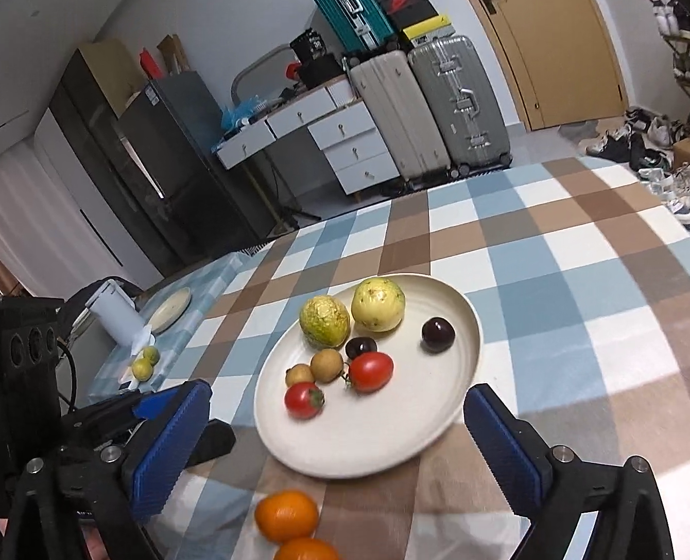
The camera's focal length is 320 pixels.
Query: How far away does the white jug near (116,315) sit from the point where this was shot?
Result: about 960 mm
Query: Roughly how far is the oranges near (286,515) from the small plate near (170,309) in the actual scene?
Result: about 971 mm
Query: What is the Euclidean distance between the surface at (148,244) and the white jug near (116,315)?
Result: about 2069 mm
Query: How far back from the lens is the small plate near (170,309)?
Result: about 950 mm
Query: What margin of depth does the surface at (446,288) have over the oranges near (286,515)?
Result: about 116 mm
Query: Estimate the distance from the camera to the surface at (399,445).
Result: about 196 mm
Query: How far away does the surface at (570,410) sit from the point where this was shot?
Result: about 155 mm
